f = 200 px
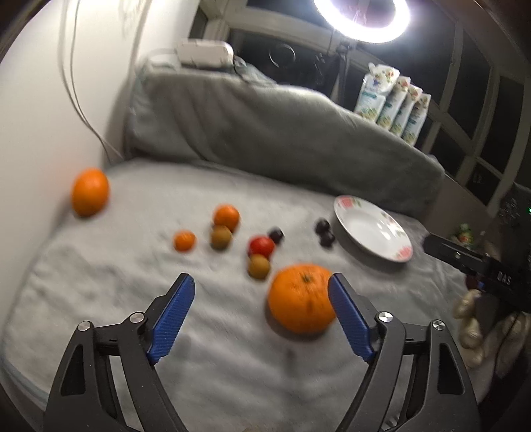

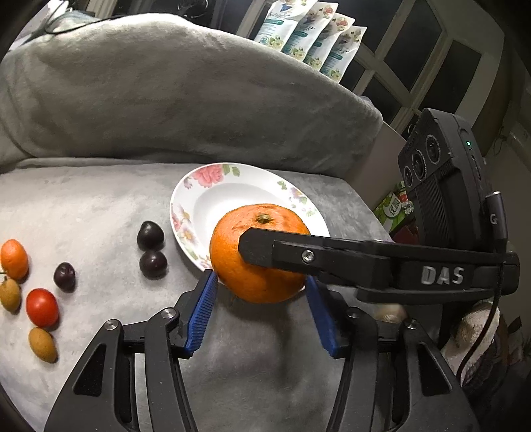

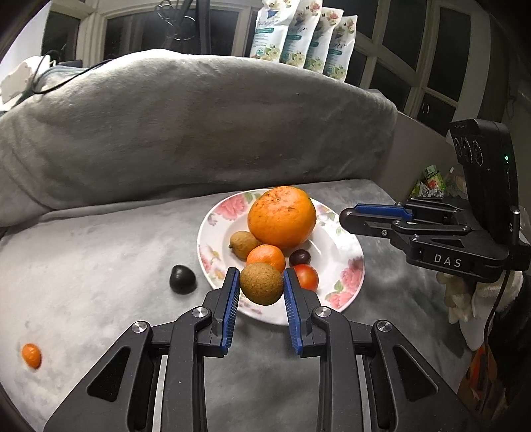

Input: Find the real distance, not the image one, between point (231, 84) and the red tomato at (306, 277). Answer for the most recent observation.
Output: 0.227 meters
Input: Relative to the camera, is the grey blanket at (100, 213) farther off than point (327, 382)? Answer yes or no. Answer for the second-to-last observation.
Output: Yes
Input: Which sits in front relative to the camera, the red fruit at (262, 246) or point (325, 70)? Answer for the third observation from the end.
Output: The red fruit at (262, 246)
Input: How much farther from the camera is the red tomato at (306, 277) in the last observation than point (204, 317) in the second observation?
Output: 0.087 meters
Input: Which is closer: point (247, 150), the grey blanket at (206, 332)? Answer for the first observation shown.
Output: The grey blanket at (206, 332)
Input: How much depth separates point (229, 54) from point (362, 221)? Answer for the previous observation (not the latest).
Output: 0.172 meters
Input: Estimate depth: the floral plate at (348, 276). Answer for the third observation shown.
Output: 0.193 meters
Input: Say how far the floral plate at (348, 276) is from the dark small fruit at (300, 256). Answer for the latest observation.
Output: 0.056 meters
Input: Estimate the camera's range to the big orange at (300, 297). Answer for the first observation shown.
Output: 0.160 meters
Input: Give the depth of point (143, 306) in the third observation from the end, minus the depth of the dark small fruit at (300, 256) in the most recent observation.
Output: -0.051 meters
